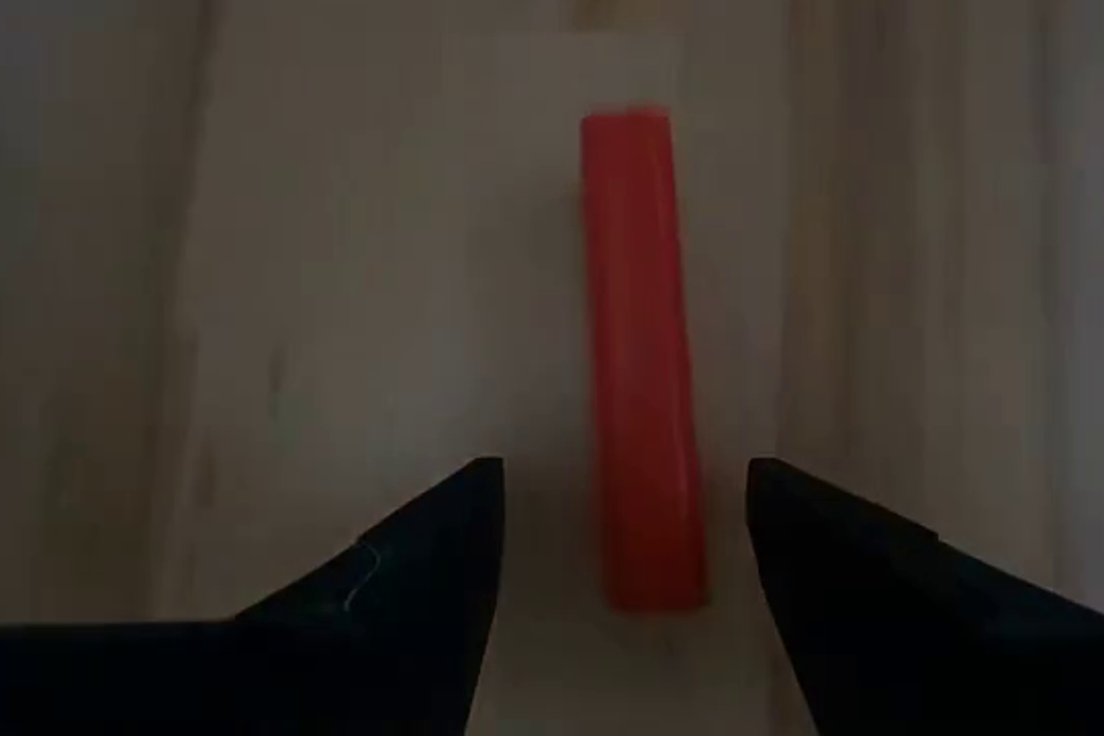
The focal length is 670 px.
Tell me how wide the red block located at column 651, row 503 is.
My estimate is 0.6 in.
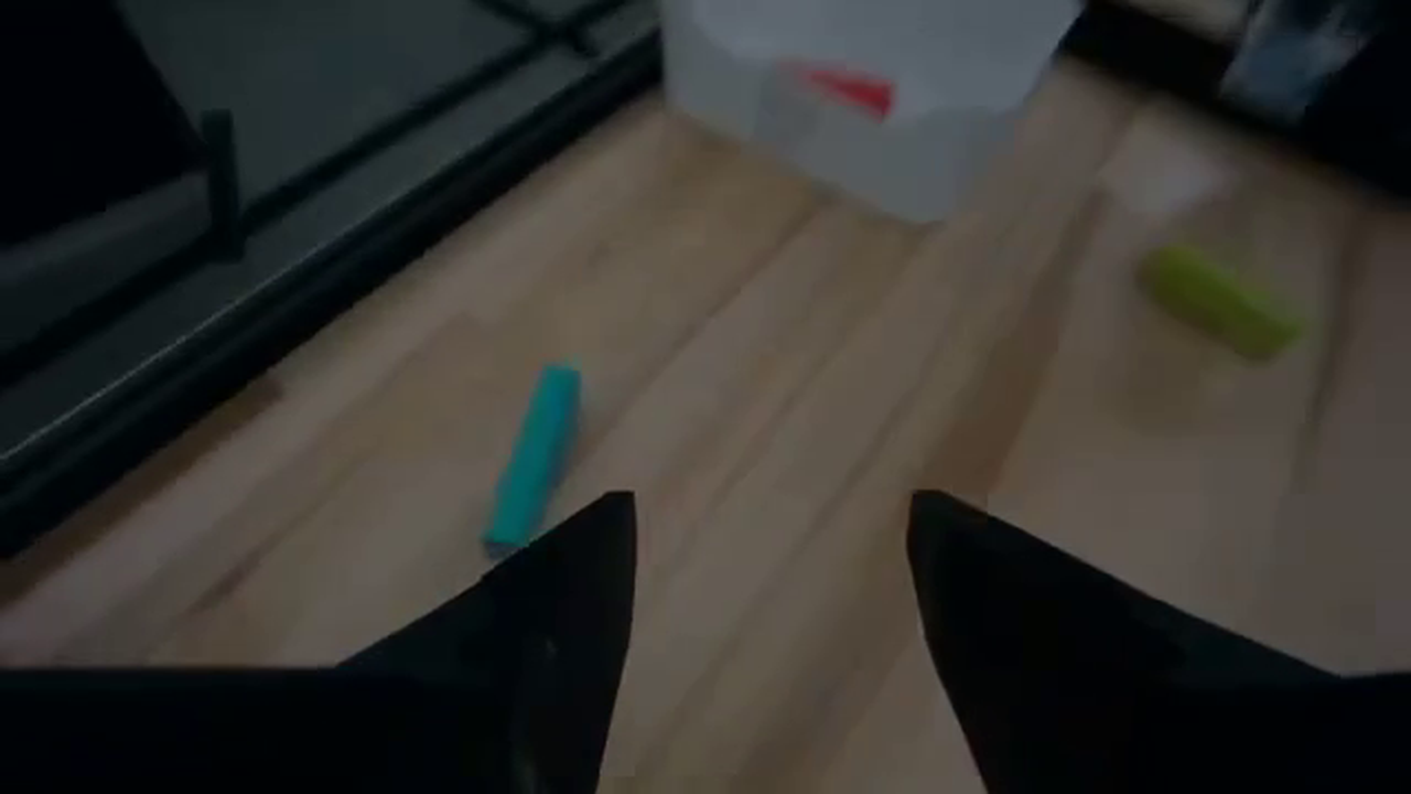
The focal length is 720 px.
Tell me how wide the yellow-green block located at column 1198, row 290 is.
My estimate is 1.2 in.
